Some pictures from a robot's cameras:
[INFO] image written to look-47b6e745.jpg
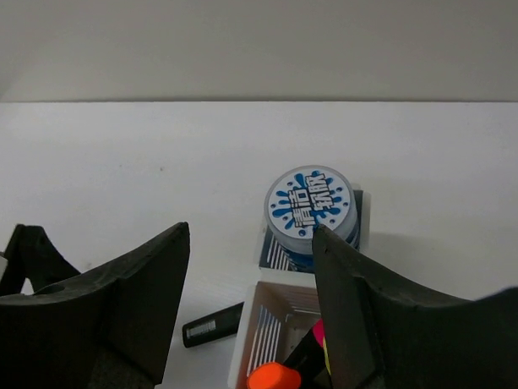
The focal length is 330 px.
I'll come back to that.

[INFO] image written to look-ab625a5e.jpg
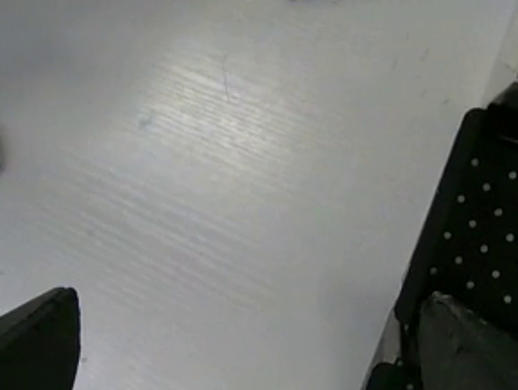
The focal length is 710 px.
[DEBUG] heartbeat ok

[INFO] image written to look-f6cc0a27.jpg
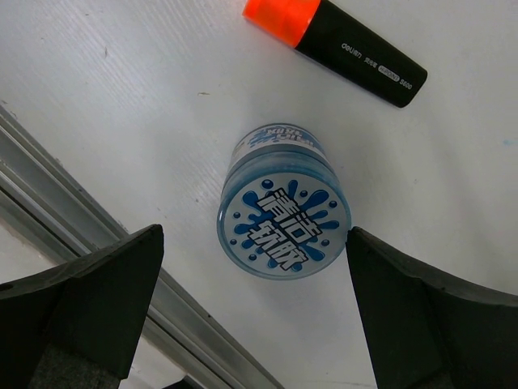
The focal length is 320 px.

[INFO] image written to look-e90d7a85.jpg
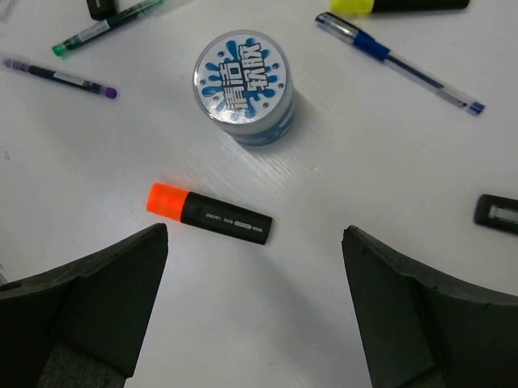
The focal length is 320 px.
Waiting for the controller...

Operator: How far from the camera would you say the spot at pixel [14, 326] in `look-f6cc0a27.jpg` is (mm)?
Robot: The distance from the camera to the spot at pixel [14, 326] in `look-f6cc0a27.jpg` comes out to 63 mm.
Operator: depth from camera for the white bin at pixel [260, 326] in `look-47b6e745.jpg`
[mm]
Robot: The white bin at pixel [260, 326] in `look-47b6e745.jpg` is at a depth of 253 mm.
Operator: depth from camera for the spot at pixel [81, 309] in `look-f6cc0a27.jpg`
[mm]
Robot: From where the picture was taken, the spot at pixel [81, 309] in `look-f6cc0a27.jpg` is about 85 mm away.
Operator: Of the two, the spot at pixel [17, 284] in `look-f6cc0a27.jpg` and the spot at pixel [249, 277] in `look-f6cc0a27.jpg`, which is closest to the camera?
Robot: For the spot at pixel [17, 284] in `look-f6cc0a27.jpg` versus the spot at pixel [249, 277] in `look-f6cc0a27.jpg`, closer to the camera is the spot at pixel [17, 284] in `look-f6cc0a27.jpg`.
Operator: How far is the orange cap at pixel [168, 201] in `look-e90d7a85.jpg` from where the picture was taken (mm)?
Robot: Along the camera's viewing axis, the orange cap at pixel [168, 201] in `look-e90d7a85.jpg` is 261 mm out.
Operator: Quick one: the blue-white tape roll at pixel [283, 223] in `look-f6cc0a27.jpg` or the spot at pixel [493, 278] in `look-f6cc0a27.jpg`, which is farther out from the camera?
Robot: Between the spot at pixel [493, 278] in `look-f6cc0a27.jpg` and the blue-white tape roll at pixel [283, 223] in `look-f6cc0a27.jpg`, the one lying at greater depth is the spot at pixel [493, 278] in `look-f6cc0a27.jpg`.
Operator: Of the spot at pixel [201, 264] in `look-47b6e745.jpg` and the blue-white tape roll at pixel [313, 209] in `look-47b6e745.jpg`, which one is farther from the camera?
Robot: Of the blue-white tape roll at pixel [313, 209] in `look-47b6e745.jpg` and the spot at pixel [201, 264] in `look-47b6e745.jpg`, the more remote from the camera is the spot at pixel [201, 264] in `look-47b6e745.jpg`.
